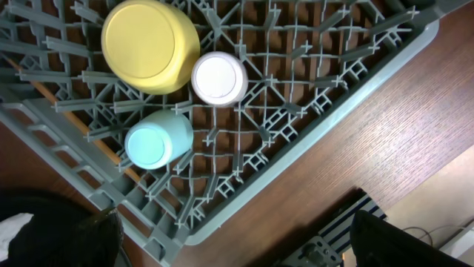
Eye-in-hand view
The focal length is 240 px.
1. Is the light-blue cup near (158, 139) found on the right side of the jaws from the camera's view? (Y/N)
N.
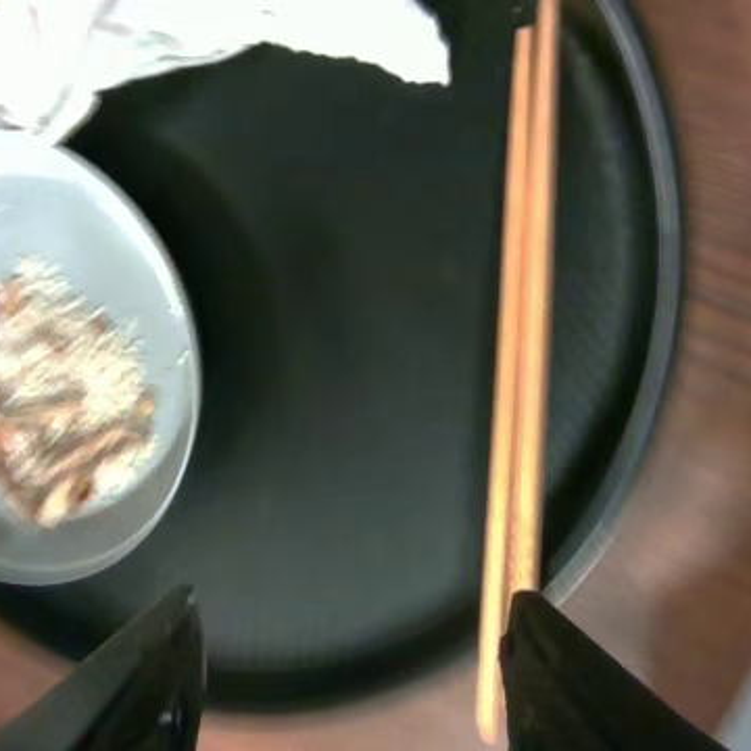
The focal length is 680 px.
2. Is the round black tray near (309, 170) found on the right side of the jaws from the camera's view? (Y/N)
N.
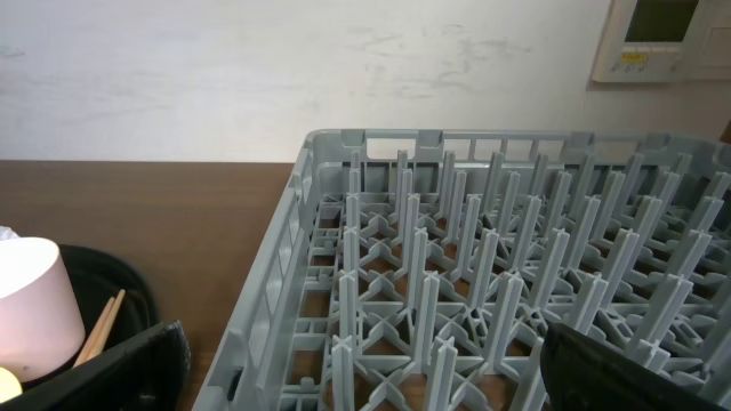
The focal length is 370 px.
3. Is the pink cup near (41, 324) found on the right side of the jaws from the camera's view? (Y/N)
N.
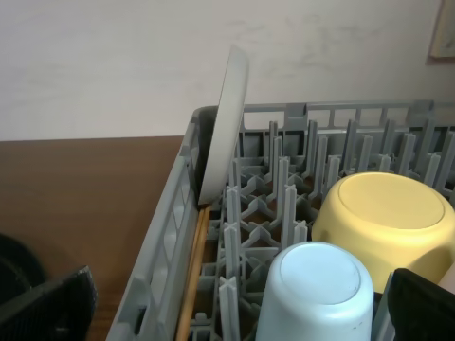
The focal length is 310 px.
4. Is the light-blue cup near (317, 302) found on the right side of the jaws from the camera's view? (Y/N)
Y.
